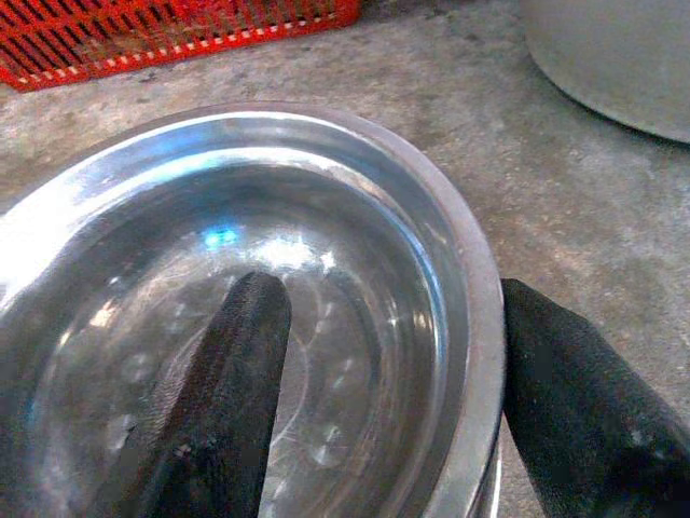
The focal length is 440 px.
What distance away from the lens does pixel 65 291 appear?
15.1 centimetres

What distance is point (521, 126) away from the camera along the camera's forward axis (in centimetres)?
19.9

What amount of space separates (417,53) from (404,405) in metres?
0.207

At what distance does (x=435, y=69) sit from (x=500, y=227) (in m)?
0.114

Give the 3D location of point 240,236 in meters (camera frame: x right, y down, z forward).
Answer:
(-0.037, -0.006, 0.162)

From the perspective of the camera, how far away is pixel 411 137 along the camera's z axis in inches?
8.23

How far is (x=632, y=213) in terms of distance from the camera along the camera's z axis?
0.162m

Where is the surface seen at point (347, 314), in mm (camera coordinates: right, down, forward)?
(2, 20, 145)

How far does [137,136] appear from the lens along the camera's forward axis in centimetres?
14.9

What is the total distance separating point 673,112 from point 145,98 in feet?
0.922

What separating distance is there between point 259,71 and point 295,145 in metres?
0.159

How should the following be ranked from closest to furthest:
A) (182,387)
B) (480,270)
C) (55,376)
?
(182,387) < (480,270) < (55,376)

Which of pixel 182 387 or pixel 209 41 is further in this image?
pixel 209 41

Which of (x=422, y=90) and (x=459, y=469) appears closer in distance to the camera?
(x=459, y=469)

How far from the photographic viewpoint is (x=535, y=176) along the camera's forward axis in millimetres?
181

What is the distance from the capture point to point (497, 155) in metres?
0.191

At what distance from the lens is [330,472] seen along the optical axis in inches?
4.82

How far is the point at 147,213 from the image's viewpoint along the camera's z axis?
157 millimetres

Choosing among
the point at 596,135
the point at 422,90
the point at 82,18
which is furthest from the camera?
the point at 82,18

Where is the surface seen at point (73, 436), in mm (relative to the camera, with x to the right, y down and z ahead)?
(-85, 58, 139)

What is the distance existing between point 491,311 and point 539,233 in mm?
95

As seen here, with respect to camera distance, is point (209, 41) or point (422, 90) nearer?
point (422, 90)
